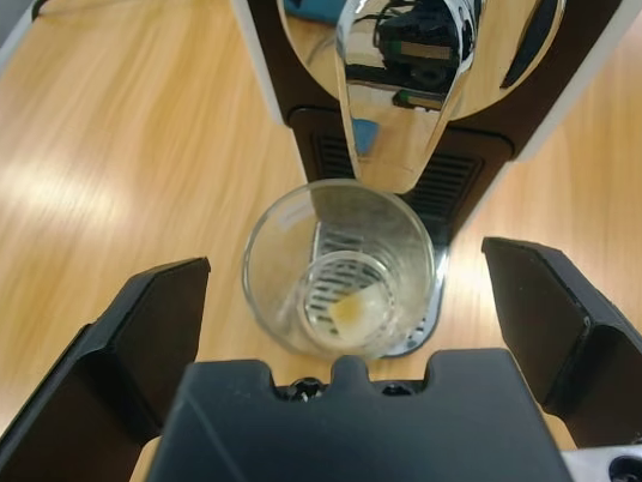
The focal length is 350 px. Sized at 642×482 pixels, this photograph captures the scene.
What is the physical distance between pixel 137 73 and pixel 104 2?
0.100m

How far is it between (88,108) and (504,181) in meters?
0.334

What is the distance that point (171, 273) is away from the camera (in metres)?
0.103

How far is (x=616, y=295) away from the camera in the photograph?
21.4cm

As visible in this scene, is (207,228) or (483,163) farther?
(207,228)

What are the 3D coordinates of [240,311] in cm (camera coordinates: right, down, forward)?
(-5.4, 4.7, 23.9)

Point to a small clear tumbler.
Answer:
(337, 272)

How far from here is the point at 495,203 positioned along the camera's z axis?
0.816 feet

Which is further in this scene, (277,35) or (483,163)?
(483,163)

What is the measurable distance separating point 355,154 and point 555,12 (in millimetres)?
56

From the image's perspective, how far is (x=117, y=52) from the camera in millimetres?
339

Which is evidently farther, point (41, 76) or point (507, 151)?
point (41, 76)

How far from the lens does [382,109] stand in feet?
0.286

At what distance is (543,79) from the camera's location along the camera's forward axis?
0.331ft

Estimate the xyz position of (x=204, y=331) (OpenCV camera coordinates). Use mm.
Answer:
(-77, 60, 237)

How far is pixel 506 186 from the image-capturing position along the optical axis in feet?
0.829

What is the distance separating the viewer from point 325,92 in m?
0.126

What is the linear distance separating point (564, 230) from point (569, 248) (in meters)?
0.013
